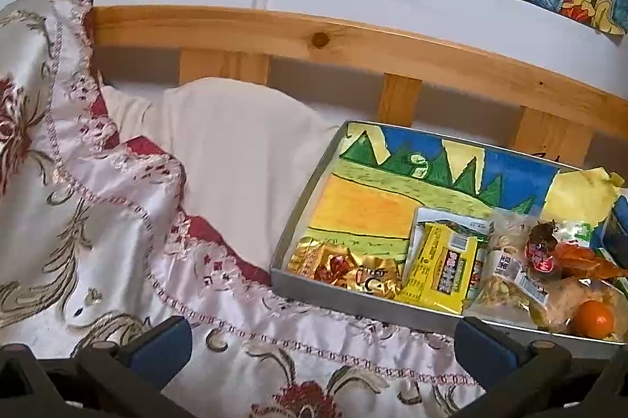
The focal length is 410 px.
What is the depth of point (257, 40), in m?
0.459
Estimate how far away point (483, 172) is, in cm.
45.7
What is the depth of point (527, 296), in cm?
28.6
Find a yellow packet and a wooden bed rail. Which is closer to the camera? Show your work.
Yellow packet: pixel (439, 277), depth ≈ 32.4 cm
Wooden bed rail: pixel (220, 41), depth ≈ 46.2 cm
Depths: 32.4 < 46.2
Closer to the camera: yellow packet
